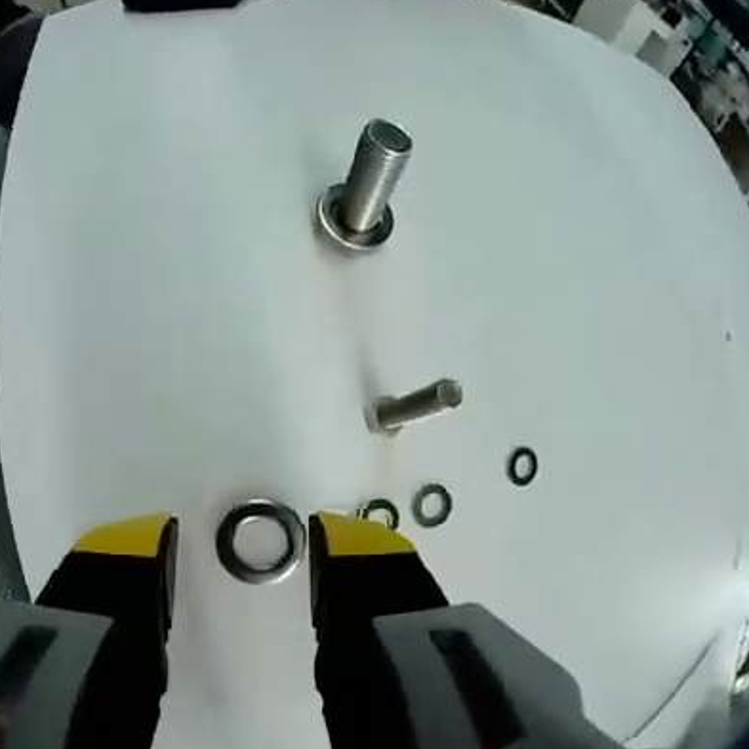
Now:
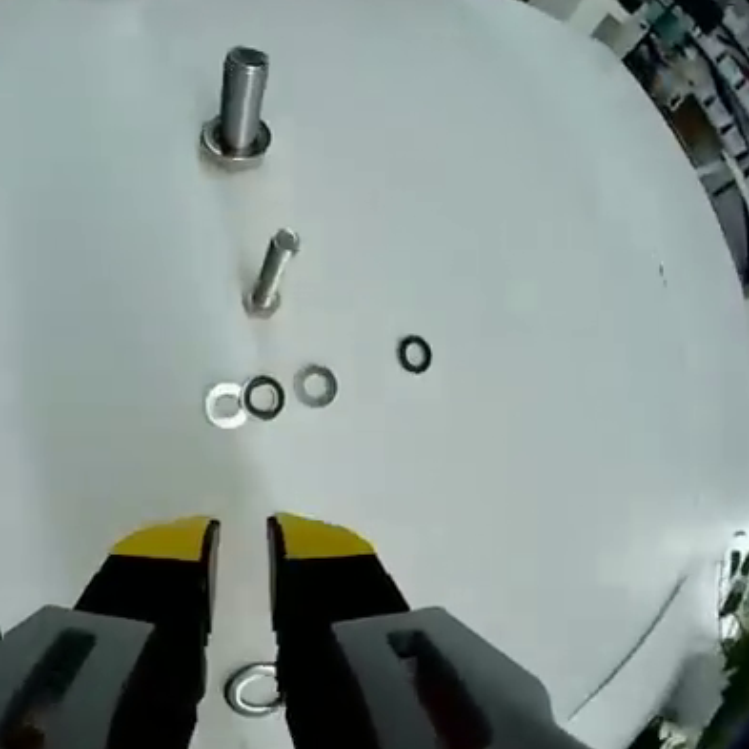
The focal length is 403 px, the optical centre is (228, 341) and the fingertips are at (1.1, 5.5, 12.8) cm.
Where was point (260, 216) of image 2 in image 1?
[379, 313]
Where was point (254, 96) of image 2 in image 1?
[388, 182]
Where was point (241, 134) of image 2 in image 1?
[364, 217]
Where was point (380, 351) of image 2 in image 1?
[491, 466]
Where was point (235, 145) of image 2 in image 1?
[355, 228]
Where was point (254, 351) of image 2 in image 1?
[373, 467]
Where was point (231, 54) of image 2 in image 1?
[369, 130]
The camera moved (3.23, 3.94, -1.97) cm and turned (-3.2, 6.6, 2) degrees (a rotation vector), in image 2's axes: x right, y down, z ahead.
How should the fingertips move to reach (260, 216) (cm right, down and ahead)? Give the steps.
Same point in image 1: (379, 313)
Lens distortion: small
With the camera's turn undone = (379, 313) rotated by (3.2, -6.6, -2) degrees = (327, 287)
Parallax in y = 287 − 216 = 71 px
Pixels from centre = 287 − 341 = -54 px
Depth = (focal length × move down − pixels from centre × move ahead) ÷ parallax = (403 × 3.94 − (-54) × (-1.97)) ÷ 71 = (1587.82 − 106.38) ÷ 71 = 1481.44 ÷ 71 = 20.9 cm
Right of the camera ≈ 1.7 cm
Down from the camera ≈ -6.7 cm
Offset = (right, down, depth) − fingertips = (1.7, -6.7, 20.9) − (1.1, 5.5, 12.8) = (0.6, -12.2, 8.1) cm
Between the fingers? no
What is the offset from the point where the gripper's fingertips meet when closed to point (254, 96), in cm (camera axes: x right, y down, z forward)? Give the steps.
Same point in image 1: (388, 182)
Lens distortion: too large to triangulate
Depth by eye ≈ 15.6 cm
Right of the camera ≈ 1.2 cm
Down from the camera ≈ -11.0 cm
Offset = (right, down, depth) − fingertips = (1.2, -11.0, 15.6) − (1.1, 5.5, 12.8) = (0.1, -16.5, 2.8) cm
Between the fingers? no
